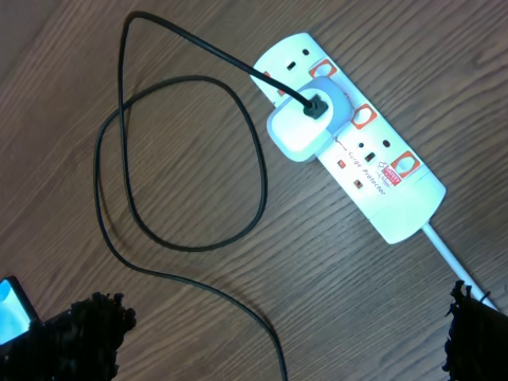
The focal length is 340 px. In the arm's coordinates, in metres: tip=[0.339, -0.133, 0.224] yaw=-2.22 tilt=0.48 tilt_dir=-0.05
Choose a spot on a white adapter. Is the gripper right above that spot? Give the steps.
White adapter: pixel (297, 129)
Going straight down, the gripper lands at: (361, 217)
Offset right in the image ≈ -0.045 m
Offset up in the image ≈ 0.075 m
Image right, in the arm's axes = (cos(yaw), sin(yaw)) = (cos(-2.22), sin(-2.22)) = (-0.605, -0.797)
Image up, in the arm's axes = (-sin(yaw), cos(yaw)) = (0.797, -0.605)
Move = offset right × image right + offset up × image up = -0.045 × (-0.605, -0.797) + 0.075 × (0.797, -0.605) = (0.087, -0.010) m
Target = tip + move = (0.339, -0.133) + (0.087, -0.010) = (0.426, -0.143) m
Distance to move = √(0.087² + (-0.010)²) = 0.088 m
Lined up (within 0.02 m)? 0.088 ≥ 0.02, so no
